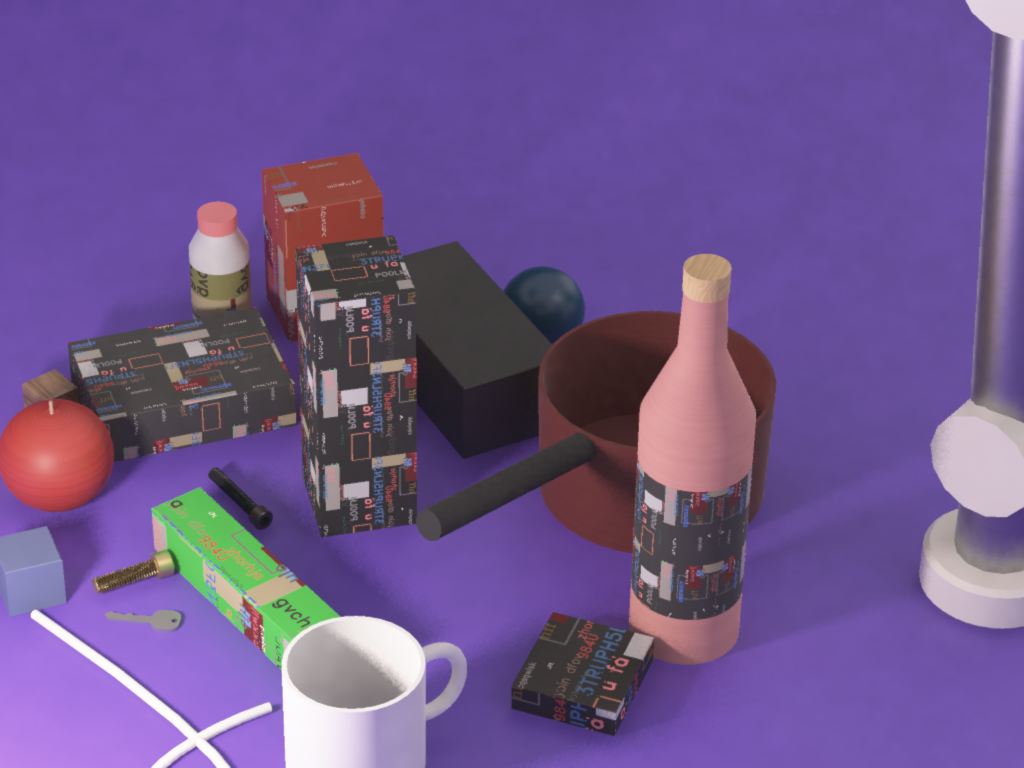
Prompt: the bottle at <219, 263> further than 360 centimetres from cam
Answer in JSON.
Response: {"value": false}

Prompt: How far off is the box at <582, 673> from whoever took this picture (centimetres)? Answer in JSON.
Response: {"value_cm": 200}

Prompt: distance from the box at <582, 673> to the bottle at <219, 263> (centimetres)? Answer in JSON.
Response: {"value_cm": 49}

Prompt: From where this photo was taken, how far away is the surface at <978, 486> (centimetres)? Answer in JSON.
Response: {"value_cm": 202}

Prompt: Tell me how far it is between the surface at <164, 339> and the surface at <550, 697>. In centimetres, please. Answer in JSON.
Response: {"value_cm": 47}

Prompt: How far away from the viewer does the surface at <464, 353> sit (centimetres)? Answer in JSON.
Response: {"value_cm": 222}

